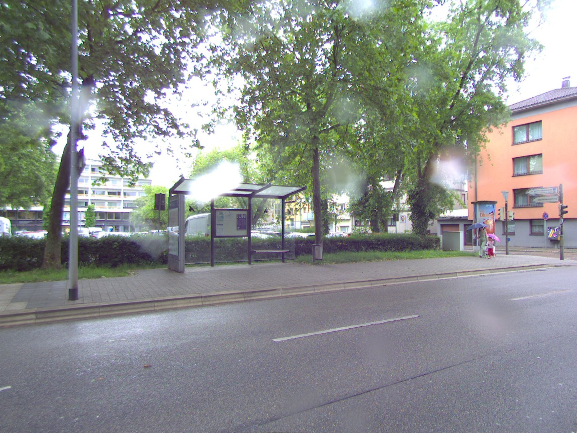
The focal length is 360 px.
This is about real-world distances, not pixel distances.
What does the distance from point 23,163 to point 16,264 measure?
43.0m

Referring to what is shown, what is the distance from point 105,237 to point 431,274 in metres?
11.3

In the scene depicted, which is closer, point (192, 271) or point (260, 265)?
point (192, 271)

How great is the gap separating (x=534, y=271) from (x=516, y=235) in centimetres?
2342

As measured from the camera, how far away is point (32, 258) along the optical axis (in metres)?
11.4

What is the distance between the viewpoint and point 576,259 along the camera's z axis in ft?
57.6

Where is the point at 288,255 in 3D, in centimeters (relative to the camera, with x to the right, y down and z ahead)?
(-2, 148, 1394)

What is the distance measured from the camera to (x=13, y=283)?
8.15 m

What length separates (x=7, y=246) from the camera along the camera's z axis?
10986 mm

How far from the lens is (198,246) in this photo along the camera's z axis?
15.1 m

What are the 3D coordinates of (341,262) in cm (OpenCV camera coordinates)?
(195, 163, 1323)

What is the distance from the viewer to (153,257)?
44.1ft

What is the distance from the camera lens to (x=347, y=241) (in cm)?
1878

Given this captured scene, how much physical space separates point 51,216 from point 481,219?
22400 millimetres

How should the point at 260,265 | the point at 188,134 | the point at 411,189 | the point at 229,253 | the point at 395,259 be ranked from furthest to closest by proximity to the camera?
1. the point at 411,189
2. the point at 229,253
3. the point at 395,259
4. the point at 188,134
5. the point at 260,265

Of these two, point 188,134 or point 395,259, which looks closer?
point 188,134

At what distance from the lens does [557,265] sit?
14896 millimetres

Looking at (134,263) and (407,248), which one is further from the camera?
(407,248)

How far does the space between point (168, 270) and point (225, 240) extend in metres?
6.07

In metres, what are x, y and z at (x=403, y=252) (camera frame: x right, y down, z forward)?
(5.34, 1.61, 16.60)

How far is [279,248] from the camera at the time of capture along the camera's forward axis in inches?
541

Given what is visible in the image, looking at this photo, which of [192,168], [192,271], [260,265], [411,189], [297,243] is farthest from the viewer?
[192,168]

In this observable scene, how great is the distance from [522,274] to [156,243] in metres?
13.0
